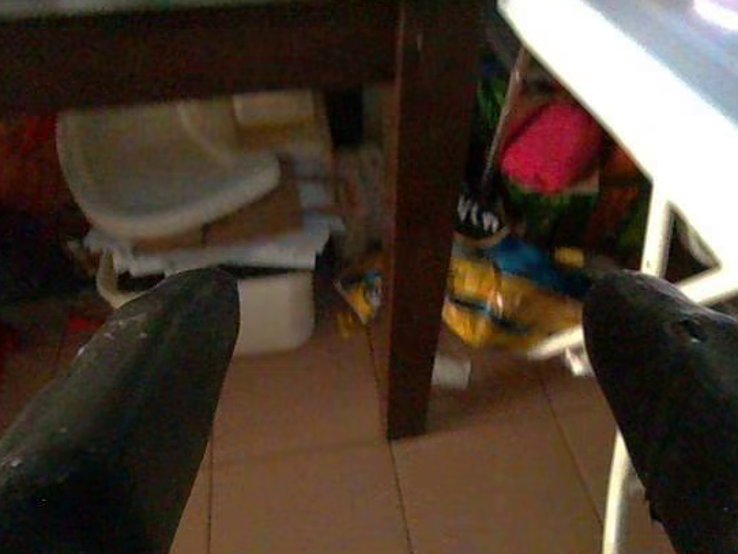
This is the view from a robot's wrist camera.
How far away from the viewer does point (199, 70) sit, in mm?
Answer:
It's about 377 mm away.
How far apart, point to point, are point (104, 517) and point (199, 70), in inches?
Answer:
I get 14.5 in.
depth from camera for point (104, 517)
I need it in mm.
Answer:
Roughly 61 mm from the viewpoint.
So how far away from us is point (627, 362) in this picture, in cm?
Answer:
8.4 cm or so.
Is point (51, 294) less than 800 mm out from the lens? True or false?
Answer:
false
